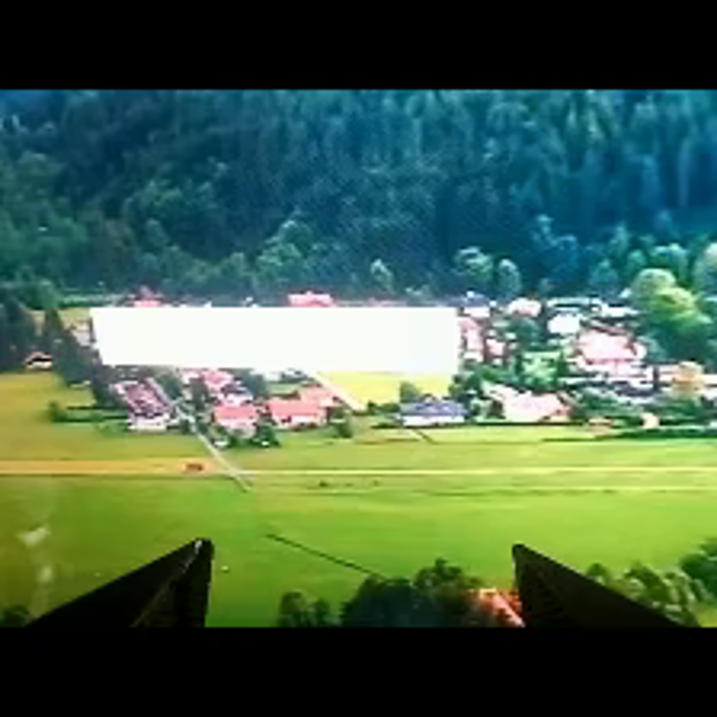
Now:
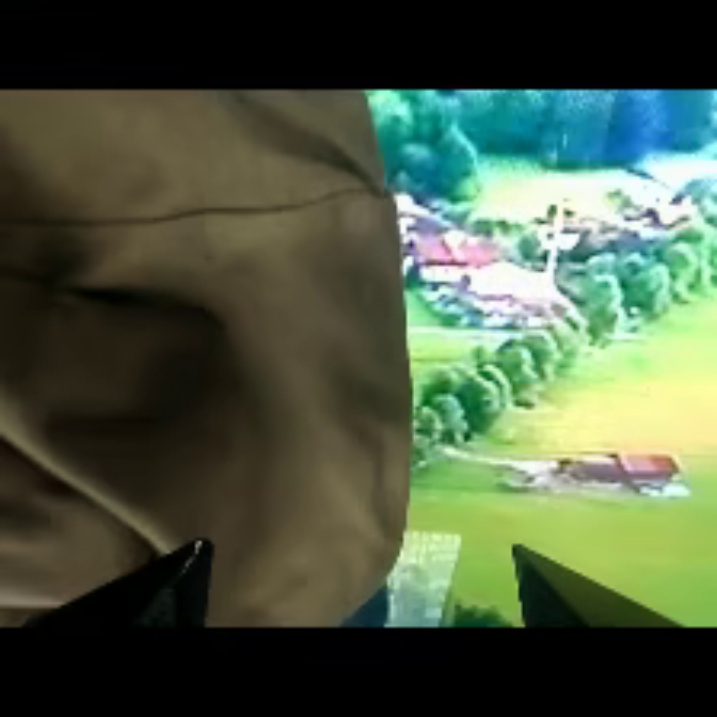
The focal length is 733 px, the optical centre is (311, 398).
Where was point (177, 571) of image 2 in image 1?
on the gripper
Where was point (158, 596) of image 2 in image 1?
on the gripper
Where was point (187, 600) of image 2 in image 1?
on the gripper
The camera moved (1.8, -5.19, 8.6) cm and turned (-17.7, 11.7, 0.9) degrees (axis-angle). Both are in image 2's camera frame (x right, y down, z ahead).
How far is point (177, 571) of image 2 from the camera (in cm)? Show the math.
Same point in image 1: it moves with the camera, so can't triangulate
Depth: about 17.0 cm
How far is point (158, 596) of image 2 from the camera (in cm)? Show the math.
Same point in image 1: it moves with the camera, so can't triangulate
Depth: about 15.7 cm
